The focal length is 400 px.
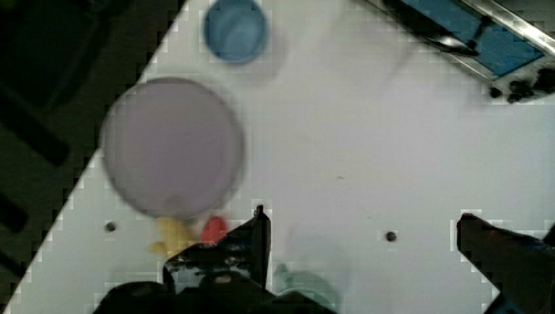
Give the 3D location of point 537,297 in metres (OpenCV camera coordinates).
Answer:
(0.075, 0.043, 0.120)

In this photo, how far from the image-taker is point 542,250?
0.124m

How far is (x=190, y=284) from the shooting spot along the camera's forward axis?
0.341ft

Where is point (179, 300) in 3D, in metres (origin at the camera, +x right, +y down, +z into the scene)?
(-0.025, 0.036, 0.098)

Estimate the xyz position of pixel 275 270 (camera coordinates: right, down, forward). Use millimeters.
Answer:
(-10, 148, 509)

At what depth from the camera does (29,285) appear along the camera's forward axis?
52.9cm

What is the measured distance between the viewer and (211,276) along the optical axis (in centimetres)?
10.3

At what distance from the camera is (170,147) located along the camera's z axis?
0.524 metres

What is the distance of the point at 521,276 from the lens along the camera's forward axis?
128mm

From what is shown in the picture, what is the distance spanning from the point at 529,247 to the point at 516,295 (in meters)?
0.017

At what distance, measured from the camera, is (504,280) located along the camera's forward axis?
13.7 centimetres

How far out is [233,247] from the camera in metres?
0.121

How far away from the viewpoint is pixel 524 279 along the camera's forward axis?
127 millimetres
